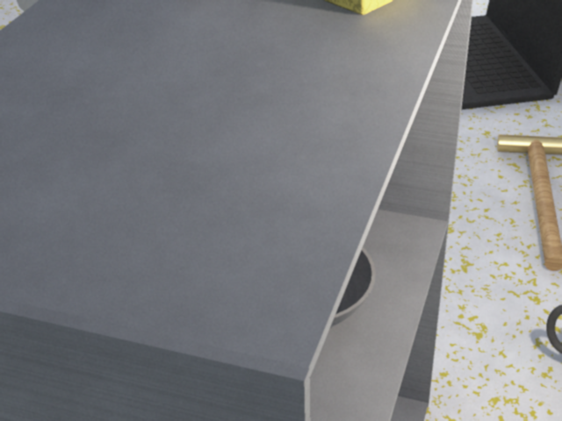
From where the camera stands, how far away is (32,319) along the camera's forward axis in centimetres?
37.1

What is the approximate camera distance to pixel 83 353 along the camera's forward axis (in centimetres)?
37.4

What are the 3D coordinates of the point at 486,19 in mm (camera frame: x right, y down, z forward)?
(395, -367, 1717)

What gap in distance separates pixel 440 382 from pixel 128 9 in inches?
23.11

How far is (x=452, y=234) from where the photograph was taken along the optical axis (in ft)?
3.990

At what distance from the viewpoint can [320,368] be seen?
26.83 inches

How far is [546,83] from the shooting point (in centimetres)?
150.6

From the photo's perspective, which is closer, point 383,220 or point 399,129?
point 399,129

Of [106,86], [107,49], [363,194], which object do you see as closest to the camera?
[363,194]

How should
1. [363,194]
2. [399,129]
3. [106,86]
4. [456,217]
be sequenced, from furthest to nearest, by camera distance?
[456,217], [106,86], [399,129], [363,194]

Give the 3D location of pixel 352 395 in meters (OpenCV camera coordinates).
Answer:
(0.053, 0.136, 0.660)

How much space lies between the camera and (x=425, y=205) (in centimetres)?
82.0

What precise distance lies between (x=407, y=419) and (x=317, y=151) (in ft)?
1.852

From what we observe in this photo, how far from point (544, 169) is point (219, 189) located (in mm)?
944

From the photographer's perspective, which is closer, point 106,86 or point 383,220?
point 106,86

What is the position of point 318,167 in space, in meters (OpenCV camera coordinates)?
(0.019, -0.022, 0.454)

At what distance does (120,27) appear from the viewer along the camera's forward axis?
591 mm

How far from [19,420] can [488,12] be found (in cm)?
148.1

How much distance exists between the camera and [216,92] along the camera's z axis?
1.702ft

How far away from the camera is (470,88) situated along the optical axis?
1.509m

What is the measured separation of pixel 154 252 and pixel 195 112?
0.122 metres

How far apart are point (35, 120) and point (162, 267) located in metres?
0.153

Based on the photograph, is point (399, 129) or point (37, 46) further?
point (37, 46)
